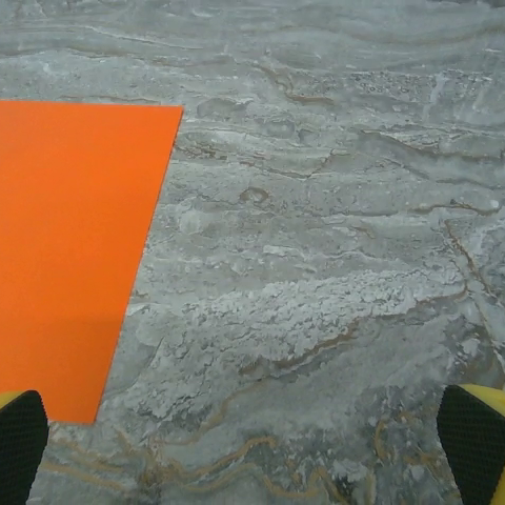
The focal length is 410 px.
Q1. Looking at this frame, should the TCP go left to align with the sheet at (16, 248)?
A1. Yes.

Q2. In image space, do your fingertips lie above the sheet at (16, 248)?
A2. No.

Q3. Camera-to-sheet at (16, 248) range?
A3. 19.7 cm.

